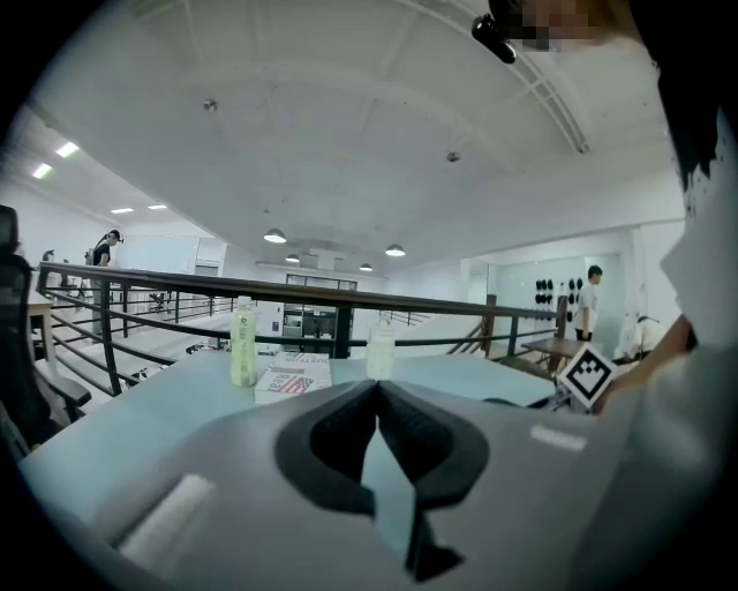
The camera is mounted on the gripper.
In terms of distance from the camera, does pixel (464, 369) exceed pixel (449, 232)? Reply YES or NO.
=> NO.
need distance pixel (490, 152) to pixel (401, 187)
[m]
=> 1.89
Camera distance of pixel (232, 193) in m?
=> 2.96
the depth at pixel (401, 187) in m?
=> 3.40
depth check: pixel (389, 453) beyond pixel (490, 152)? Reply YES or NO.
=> NO.
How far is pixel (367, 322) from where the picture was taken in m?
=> 8.45
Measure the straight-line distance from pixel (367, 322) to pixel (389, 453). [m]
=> 8.31
